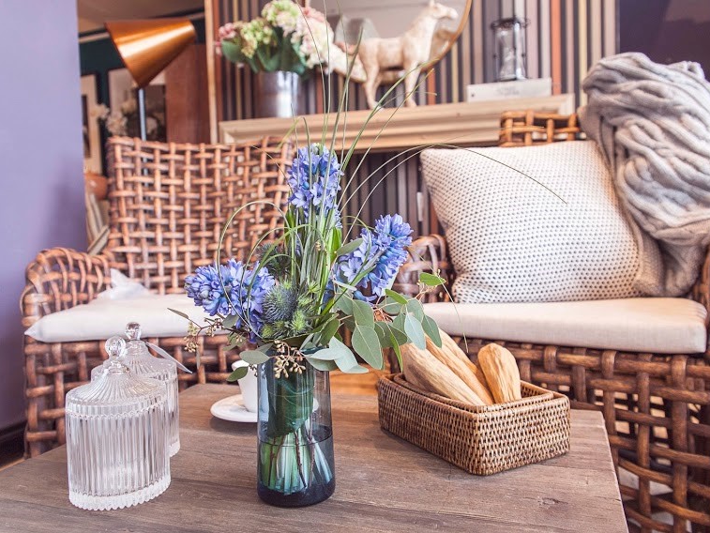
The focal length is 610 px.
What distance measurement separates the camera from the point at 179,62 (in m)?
3.34

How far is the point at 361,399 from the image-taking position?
3.37 feet

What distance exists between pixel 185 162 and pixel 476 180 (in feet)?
2.99

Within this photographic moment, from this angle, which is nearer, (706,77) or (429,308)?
(429,308)

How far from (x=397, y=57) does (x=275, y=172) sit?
3.49ft

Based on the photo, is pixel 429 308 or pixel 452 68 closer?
pixel 429 308

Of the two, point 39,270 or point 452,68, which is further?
point 452,68

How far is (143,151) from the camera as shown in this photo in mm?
1861

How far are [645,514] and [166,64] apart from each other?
232 centimetres

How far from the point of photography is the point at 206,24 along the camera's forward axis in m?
2.97

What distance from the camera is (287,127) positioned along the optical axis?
8.64 ft

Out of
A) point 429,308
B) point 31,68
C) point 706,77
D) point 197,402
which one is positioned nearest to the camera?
point 197,402

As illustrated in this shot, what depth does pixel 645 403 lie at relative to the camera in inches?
42.9

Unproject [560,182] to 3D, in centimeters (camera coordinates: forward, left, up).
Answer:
(152, -51, 21)

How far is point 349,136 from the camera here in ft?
8.64

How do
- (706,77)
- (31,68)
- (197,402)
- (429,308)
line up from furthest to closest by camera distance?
(706,77), (31,68), (429,308), (197,402)

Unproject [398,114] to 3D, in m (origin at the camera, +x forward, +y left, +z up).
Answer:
(2.53, -0.18, 0.63)

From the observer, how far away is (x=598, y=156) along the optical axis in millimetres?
1631

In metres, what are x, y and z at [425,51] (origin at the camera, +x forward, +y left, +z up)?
(2.60, -0.30, 0.92)

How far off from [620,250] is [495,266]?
295 mm

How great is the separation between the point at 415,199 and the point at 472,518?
2309 millimetres

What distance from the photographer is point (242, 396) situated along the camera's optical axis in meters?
0.94

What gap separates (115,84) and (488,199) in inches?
162
